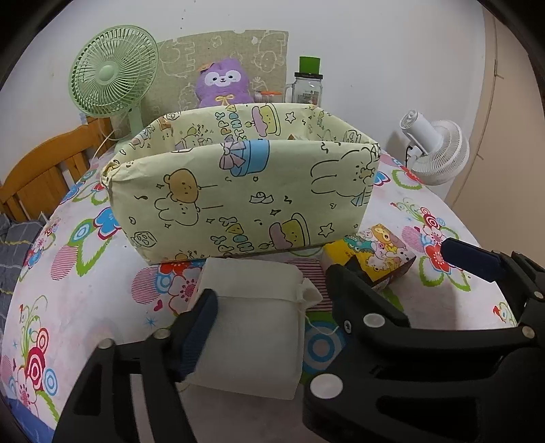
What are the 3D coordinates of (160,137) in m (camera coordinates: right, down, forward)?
(-0.128, -0.113, 0.191)

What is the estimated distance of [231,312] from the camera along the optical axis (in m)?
0.115

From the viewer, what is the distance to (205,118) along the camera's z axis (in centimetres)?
20.9

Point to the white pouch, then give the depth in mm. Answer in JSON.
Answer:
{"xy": [252, 323], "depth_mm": 111}

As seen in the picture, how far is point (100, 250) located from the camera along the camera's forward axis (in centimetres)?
17.7

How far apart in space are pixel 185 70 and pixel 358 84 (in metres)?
0.550

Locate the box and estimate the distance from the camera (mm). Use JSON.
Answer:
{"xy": [238, 190], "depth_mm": 126}

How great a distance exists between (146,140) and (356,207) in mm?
201

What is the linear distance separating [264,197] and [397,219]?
179 millimetres

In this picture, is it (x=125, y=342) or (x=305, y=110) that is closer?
(x=125, y=342)

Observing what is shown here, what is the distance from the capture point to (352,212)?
0.161m

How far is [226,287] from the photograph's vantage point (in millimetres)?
126

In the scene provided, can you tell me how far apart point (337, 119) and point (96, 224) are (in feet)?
1.039

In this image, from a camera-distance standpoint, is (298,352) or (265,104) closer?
(298,352)

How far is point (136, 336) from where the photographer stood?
0.122m

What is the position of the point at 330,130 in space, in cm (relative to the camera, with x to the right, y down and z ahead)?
(5.5, -10.6, 18.2)

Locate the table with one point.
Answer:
(85, 306)

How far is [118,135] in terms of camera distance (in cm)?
47.1

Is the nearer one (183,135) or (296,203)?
(296,203)

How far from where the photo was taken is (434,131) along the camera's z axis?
498mm
